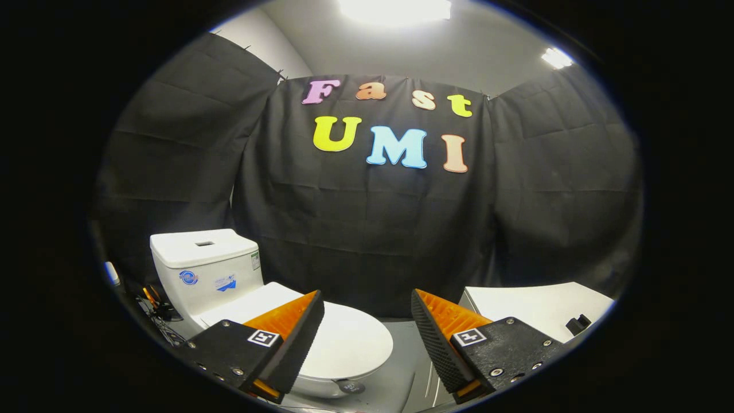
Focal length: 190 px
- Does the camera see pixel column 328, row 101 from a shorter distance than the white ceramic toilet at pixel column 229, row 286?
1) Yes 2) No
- 2
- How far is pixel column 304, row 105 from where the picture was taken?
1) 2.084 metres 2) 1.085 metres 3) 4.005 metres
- 2
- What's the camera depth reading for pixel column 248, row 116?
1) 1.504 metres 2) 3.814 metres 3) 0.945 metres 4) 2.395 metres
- 3
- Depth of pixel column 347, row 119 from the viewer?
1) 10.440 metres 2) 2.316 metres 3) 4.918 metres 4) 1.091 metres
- 4
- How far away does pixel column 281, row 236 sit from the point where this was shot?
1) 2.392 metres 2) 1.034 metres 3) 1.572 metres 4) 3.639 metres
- 2
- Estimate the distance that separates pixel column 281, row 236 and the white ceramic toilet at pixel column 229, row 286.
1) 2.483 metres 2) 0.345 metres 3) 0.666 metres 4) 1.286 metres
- 3
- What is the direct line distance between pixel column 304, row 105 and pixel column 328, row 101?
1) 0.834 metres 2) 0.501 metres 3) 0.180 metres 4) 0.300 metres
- 3
